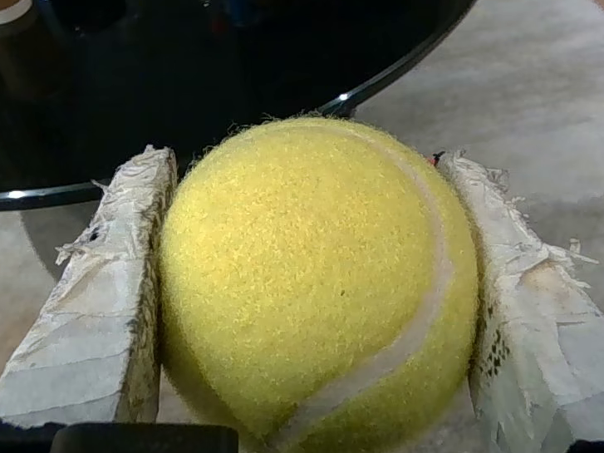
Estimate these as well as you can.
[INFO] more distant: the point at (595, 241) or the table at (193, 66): point at (595, 241)
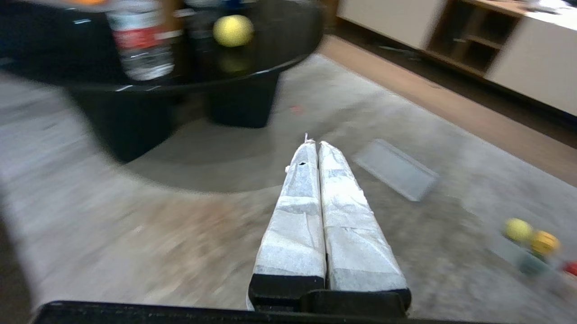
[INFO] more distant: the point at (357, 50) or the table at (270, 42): point at (357, 50)
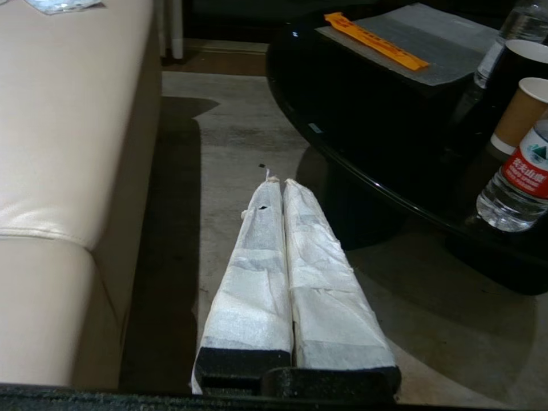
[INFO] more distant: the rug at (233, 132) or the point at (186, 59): point at (186, 59)
